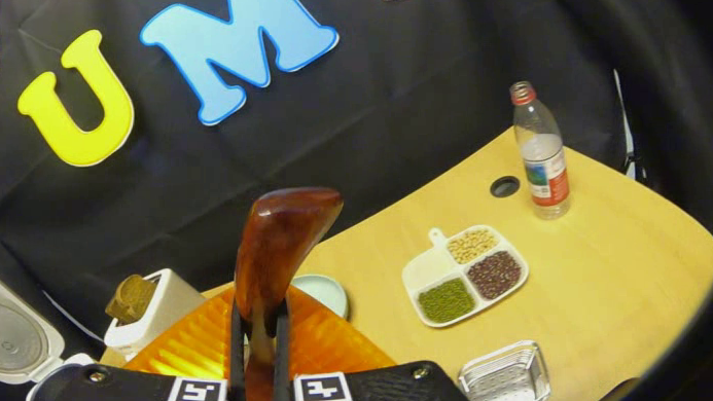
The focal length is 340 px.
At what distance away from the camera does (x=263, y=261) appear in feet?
0.308

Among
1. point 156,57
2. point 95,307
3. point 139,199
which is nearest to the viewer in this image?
point 156,57

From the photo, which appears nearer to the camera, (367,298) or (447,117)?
(367,298)

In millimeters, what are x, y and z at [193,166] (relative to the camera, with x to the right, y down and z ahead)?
(-370, -84, 687)

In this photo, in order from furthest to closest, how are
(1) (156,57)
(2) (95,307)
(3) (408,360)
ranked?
1. (2) (95,307)
2. (1) (156,57)
3. (3) (408,360)

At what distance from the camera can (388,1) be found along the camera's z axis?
0.588 m

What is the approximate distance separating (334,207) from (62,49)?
2.851 feet

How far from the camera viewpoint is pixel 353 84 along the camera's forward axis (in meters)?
0.658

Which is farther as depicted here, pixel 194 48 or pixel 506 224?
pixel 194 48

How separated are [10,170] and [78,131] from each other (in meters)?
0.323

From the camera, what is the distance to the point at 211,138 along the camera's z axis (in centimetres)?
66.3

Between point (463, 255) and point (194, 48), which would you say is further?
point (194, 48)

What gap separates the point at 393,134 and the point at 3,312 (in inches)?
34.58

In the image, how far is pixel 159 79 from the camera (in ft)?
1.889

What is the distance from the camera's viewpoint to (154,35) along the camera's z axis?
524 millimetres

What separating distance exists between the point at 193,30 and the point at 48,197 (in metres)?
0.674

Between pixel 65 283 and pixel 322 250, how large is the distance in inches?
35.06

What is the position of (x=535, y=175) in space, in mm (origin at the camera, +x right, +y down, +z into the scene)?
(255, -26, 413)

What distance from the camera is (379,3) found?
587 millimetres

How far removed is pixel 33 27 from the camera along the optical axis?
40.6 cm

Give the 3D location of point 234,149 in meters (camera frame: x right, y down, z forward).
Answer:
(-0.269, -0.126, 0.684)

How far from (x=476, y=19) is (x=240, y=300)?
795mm

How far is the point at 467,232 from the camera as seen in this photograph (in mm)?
520
